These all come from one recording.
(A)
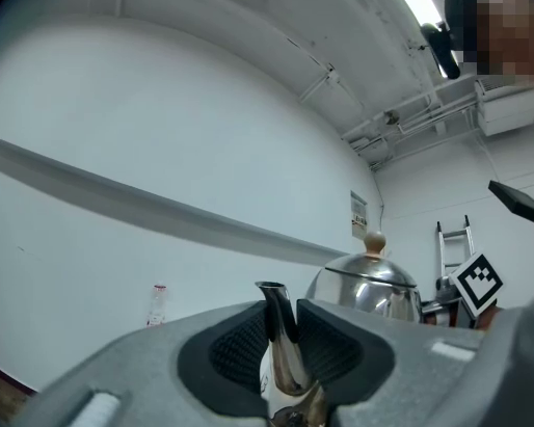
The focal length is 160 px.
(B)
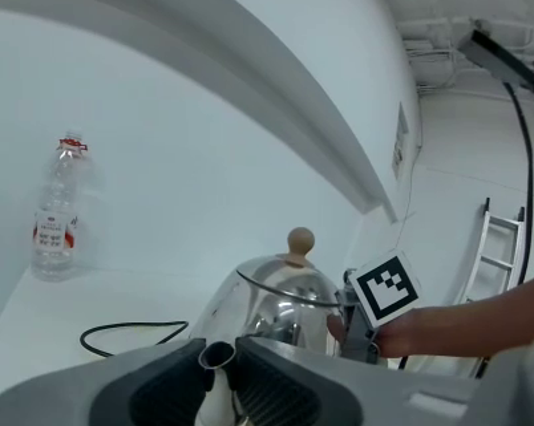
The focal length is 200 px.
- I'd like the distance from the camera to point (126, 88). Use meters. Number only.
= 0.368
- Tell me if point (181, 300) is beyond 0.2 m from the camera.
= Yep.
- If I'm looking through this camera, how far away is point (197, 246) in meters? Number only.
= 0.577
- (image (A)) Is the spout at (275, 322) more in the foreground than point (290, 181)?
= Yep.
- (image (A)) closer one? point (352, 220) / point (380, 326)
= point (380, 326)
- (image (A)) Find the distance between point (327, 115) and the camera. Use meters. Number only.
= 1.752
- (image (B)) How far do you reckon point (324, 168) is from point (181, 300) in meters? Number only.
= 0.873
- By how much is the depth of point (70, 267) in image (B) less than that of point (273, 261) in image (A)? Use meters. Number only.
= 0.788
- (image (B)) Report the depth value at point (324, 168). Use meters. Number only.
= 1.001
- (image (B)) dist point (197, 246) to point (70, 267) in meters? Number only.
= 0.352
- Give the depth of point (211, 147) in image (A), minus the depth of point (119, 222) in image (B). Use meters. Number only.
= 0.476
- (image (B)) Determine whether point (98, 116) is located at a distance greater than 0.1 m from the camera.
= Yep.
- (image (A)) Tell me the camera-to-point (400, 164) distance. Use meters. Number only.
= 1.972
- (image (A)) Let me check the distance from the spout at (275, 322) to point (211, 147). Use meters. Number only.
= 0.975
